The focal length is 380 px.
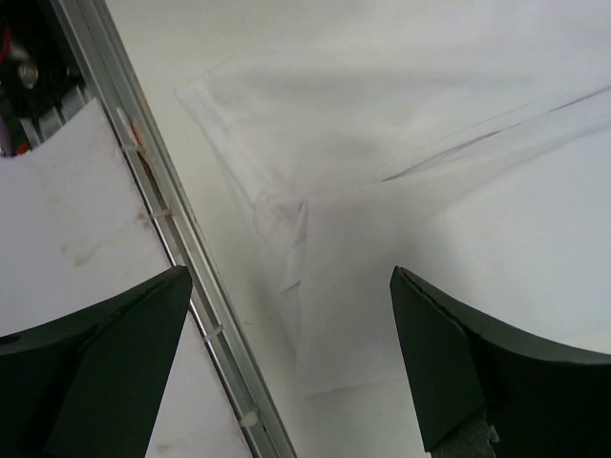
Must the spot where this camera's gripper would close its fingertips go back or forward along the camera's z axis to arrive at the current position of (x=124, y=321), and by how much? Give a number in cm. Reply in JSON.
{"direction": "back", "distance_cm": 5.3}

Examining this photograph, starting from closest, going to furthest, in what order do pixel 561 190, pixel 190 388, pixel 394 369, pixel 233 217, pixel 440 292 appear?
pixel 440 292, pixel 561 190, pixel 394 369, pixel 233 217, pixel 190 388

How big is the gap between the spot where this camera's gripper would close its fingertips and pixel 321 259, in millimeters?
78

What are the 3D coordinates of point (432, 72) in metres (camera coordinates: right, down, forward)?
(0.065, -0.084, 0.191)

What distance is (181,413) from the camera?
277mm

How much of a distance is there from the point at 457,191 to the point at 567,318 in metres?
0.083

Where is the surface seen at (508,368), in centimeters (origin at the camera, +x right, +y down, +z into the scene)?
(3.6, 2.4, 6.6)

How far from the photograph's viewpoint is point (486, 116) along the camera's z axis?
0.186 m

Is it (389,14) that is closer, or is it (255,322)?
(389,14)

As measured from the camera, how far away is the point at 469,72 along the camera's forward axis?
186 millimetres

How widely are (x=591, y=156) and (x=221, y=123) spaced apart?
0.662 ft

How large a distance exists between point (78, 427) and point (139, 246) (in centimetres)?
20.8

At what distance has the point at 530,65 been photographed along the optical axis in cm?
17.6

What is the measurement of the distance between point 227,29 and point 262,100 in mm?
50

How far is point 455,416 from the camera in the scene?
88mm

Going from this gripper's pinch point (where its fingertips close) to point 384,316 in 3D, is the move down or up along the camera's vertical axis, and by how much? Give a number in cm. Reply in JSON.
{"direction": "down", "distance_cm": 3.1}

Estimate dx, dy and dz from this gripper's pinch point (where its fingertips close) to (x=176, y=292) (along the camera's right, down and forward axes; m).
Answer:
(-0.040, 0.004, -0.015)

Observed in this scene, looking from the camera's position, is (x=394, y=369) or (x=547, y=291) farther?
(x=394, y=369)

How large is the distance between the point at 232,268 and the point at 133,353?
0.149m

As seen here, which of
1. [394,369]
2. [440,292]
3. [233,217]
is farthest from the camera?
[233,217]

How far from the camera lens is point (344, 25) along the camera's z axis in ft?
0.667

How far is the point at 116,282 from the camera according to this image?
0.283 m

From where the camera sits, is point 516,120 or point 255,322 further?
point 255,322

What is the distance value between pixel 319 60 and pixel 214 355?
0.204 meters

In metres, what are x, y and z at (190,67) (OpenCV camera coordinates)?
(-0.075, -0.109, 0.241)

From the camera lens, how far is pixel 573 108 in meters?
0.173

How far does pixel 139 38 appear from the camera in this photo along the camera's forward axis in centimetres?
25.2
